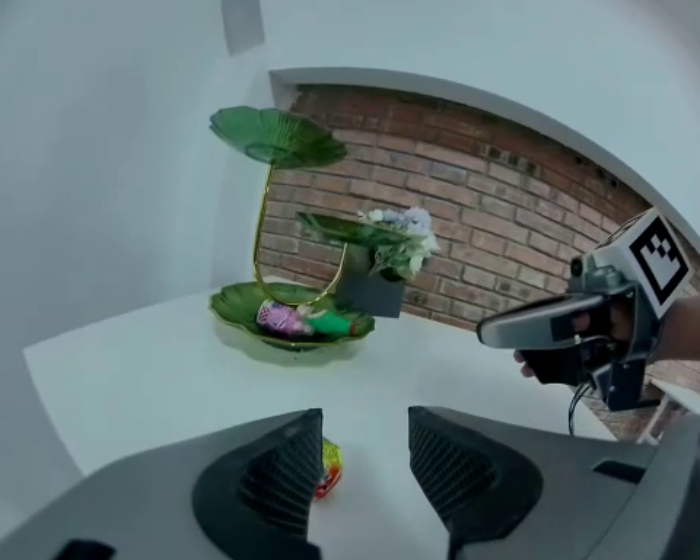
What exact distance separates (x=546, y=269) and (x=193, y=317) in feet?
3.105

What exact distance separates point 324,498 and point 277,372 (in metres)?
0.151

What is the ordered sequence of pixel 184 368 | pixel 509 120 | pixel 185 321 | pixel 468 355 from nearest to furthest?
pixel 184 368
pixel 185 321
pixel 468 355
pixel 509 120

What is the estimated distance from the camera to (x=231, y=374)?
0.215 m

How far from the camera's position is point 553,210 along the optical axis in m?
0.551

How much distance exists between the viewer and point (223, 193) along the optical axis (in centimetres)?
59.7

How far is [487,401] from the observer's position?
23.9 centimetres

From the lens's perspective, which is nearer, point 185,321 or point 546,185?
point 185,321

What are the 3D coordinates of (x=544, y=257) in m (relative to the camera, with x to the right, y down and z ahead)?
(0.637, -0.090, 0.576)

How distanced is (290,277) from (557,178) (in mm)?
992

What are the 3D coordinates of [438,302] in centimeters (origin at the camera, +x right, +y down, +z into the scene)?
(28.6, 7.1, 67.7)

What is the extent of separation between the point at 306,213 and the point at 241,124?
135mm

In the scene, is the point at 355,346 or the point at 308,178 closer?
the point at 355,346

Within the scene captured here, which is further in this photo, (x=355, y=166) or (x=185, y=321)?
(x=355, y=166)

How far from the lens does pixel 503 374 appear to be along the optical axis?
0.322m

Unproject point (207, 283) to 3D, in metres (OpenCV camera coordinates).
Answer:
(-0.442, 0.004, 0.629)

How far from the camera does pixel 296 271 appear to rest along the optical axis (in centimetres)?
77.4

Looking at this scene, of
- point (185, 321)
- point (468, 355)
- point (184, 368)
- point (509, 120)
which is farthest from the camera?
point (509, 120)

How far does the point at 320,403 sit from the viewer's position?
0.203 m

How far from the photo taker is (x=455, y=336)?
48.3cm

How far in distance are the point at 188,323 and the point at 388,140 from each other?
725mm

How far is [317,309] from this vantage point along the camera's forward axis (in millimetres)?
321

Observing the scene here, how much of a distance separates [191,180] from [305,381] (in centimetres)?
69.5
